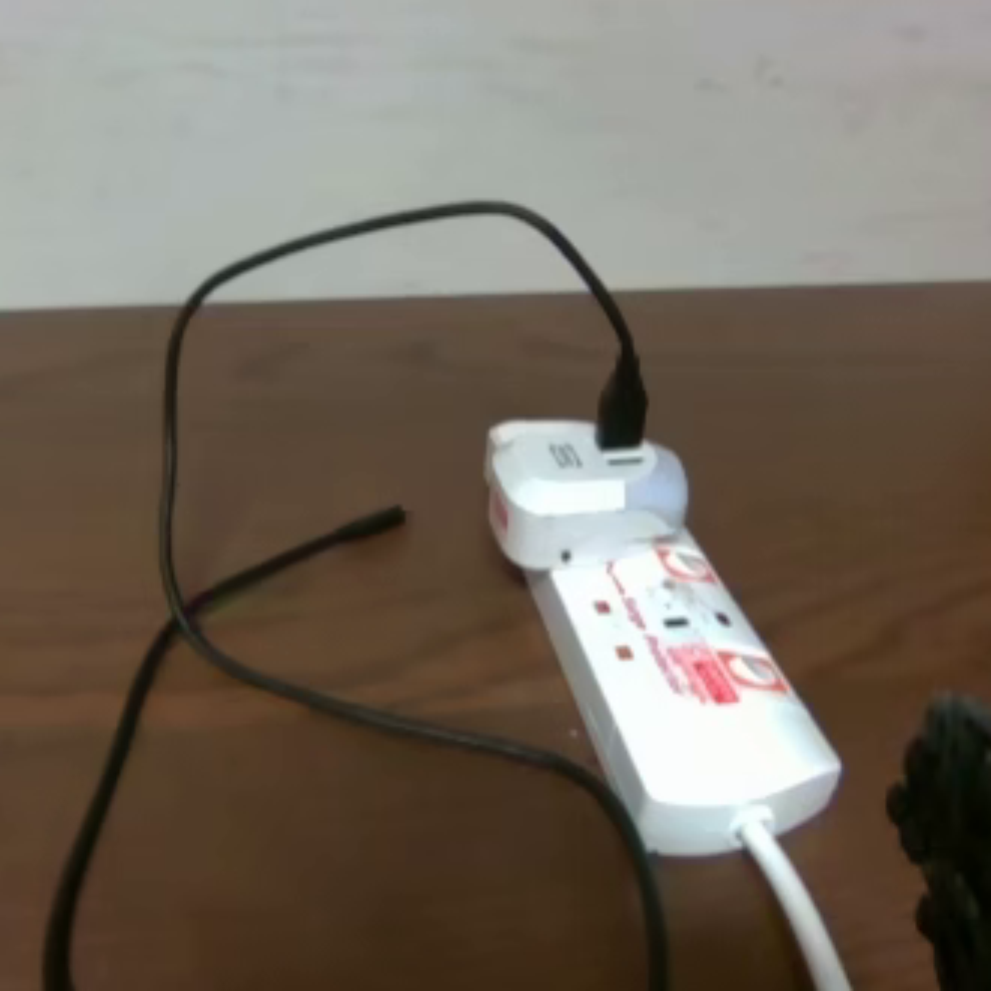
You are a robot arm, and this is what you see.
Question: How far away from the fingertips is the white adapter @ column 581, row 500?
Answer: 0.259 m

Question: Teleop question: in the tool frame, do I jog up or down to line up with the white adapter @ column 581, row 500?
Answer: down

